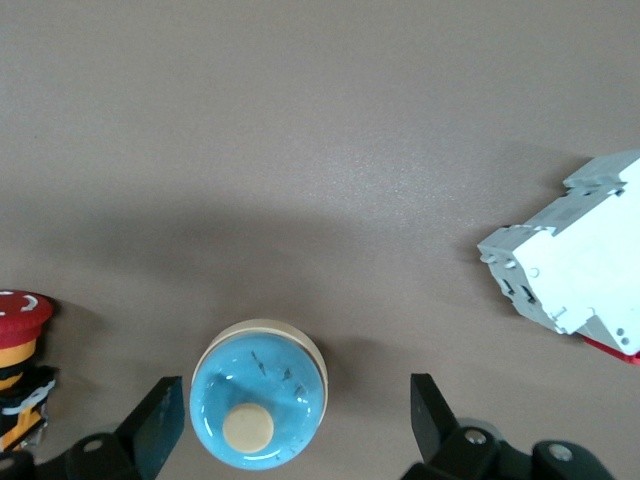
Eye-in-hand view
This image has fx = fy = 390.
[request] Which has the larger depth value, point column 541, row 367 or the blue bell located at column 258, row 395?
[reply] point column 541, row 367
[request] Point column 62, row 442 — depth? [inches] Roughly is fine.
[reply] about 7 inches
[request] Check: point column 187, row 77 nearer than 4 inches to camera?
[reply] no
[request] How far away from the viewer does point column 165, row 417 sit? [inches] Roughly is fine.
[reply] about 5 inches
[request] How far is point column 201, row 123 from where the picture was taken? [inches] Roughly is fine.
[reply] about 7 inches
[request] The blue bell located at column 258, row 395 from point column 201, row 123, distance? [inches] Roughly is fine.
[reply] about 5 inches
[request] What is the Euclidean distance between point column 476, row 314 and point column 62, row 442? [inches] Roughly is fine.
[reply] about 8 inches
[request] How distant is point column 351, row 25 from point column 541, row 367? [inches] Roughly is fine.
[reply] about 7 inches
